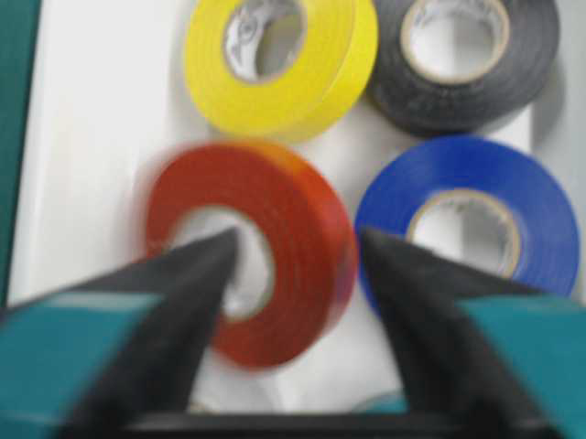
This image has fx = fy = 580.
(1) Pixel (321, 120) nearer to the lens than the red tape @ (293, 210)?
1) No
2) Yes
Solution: 1
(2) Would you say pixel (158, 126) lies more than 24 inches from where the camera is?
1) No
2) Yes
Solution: 1
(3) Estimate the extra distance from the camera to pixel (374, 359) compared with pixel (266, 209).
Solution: 3 inches.
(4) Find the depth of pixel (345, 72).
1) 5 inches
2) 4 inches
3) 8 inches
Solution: 3
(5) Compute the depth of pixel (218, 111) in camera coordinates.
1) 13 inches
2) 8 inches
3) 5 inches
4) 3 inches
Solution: 2
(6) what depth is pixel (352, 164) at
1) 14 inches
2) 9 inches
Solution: 2
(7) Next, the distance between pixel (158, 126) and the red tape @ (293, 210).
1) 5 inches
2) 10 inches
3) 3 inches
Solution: 1
